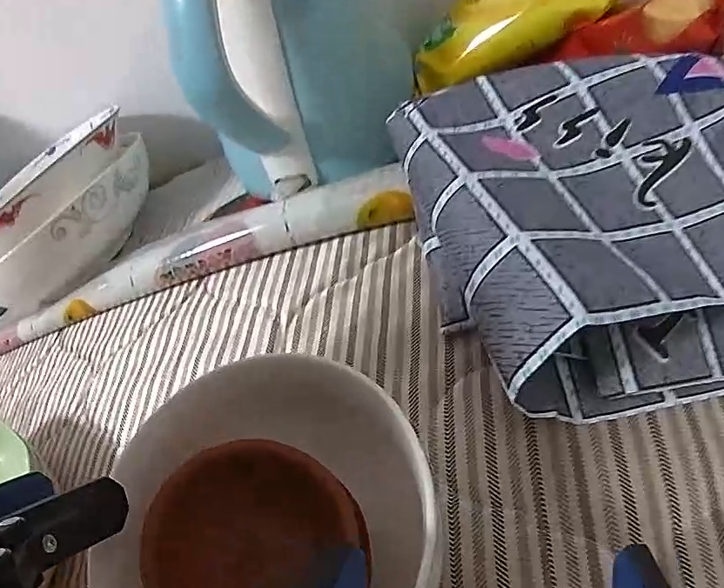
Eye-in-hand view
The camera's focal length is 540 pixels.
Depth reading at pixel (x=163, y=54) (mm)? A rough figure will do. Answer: 438mm
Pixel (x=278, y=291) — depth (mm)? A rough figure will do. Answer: 307mm
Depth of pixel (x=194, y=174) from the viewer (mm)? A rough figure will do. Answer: 489mm
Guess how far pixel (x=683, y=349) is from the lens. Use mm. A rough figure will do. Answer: 182mm
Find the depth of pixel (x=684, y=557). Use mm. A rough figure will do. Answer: 136mm
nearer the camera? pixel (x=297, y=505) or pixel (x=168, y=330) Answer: Pixel (x=297, y=505)
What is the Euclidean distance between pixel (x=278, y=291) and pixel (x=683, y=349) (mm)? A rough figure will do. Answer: 214mm
